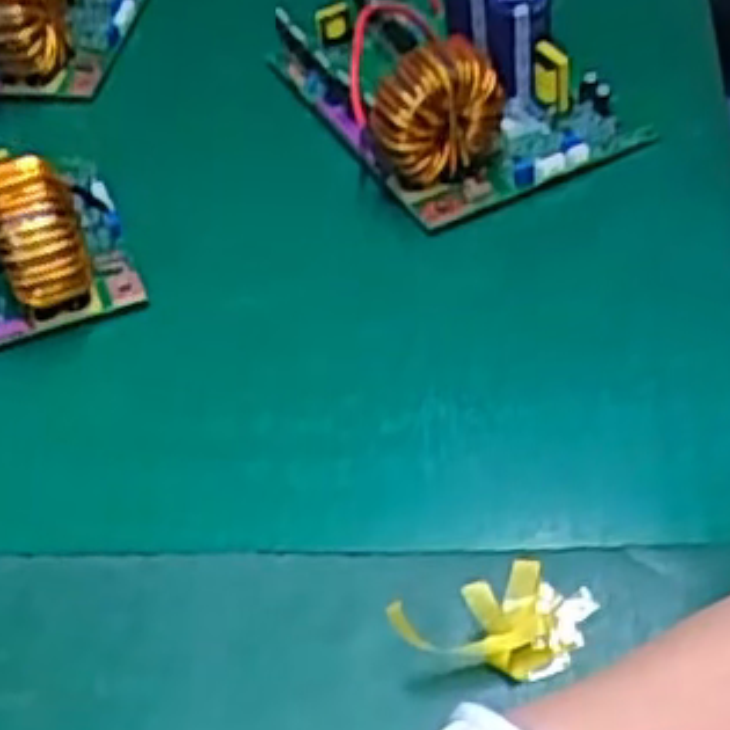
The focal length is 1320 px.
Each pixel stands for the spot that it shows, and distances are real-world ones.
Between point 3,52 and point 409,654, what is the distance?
0.45m

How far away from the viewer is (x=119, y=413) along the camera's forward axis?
0.59m

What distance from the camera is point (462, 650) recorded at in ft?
1.53

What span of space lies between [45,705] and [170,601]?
61 mm

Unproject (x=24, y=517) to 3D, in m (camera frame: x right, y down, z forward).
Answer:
(-0.138, 0.062, 0.538)

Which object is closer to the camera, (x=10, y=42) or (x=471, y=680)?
(x=471, y=680)

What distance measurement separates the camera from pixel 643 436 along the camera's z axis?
54.2 cm

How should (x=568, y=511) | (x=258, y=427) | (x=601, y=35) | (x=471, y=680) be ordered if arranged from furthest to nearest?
(x=601, y=35)
(x=258, y=427)
(x=568, y=511)
(x=471, y=680)

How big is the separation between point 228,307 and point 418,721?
0.24 metres

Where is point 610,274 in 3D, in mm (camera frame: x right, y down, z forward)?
(115, -42, 625)

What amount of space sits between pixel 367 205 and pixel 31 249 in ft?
0.58

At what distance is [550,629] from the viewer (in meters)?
0.47

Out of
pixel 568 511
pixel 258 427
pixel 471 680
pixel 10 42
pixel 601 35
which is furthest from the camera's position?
pixel 601 35

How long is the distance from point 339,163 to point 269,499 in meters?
0.23

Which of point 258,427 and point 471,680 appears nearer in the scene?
point 471,680

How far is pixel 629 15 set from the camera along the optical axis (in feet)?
3.57

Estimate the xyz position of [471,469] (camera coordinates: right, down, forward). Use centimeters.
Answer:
(4.4, 4.3, 54.6)

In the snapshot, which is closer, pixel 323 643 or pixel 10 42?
pixel 323 643

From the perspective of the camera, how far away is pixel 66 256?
23.60 inches

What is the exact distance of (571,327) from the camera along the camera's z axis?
0.59 m

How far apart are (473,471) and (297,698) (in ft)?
0.42

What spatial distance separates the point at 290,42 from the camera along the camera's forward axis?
0.75 meters

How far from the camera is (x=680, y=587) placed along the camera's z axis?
48.9 cm
